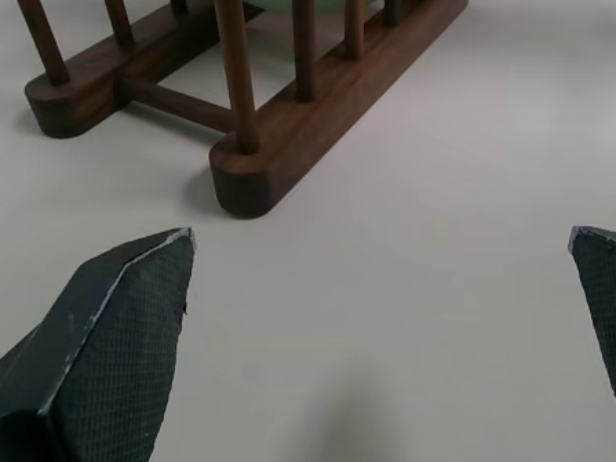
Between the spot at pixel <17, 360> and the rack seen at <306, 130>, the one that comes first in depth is the spot at pixel <17, 360>.
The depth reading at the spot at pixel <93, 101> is 10 inches.
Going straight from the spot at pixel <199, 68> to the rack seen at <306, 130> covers 4 inches.
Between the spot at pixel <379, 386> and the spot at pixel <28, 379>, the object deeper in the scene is the spot at pixel <379, 386>.
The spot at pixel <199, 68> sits 11 inches from the camera.
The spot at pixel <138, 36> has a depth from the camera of 11 inches.
